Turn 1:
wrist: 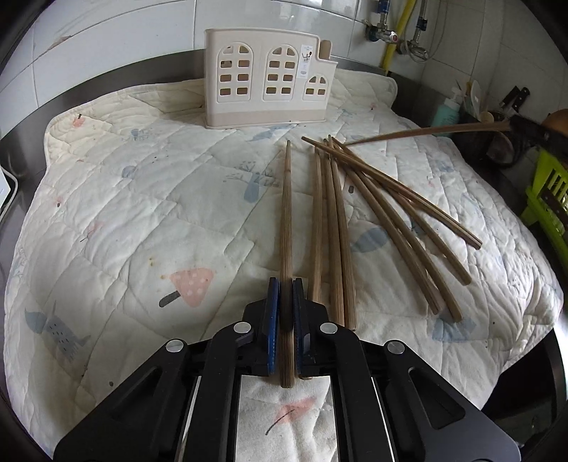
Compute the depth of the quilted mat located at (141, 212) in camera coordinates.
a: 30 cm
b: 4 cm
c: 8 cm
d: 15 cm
d
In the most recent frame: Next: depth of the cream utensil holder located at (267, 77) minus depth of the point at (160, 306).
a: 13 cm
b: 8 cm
a
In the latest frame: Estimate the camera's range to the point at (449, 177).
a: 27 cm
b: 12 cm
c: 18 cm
a
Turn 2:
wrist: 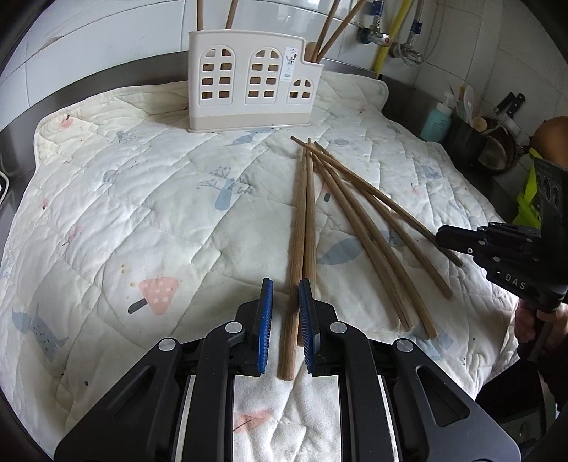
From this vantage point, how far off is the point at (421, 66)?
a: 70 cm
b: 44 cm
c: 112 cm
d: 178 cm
b
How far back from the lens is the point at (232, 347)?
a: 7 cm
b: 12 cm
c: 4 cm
a
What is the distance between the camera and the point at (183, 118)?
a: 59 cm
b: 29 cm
b
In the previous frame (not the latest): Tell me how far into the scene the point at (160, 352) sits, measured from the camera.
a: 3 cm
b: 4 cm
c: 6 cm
c
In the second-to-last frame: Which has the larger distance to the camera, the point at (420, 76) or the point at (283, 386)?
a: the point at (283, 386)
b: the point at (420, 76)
b
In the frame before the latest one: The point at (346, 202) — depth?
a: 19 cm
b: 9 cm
a
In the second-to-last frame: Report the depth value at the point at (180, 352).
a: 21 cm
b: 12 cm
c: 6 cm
c
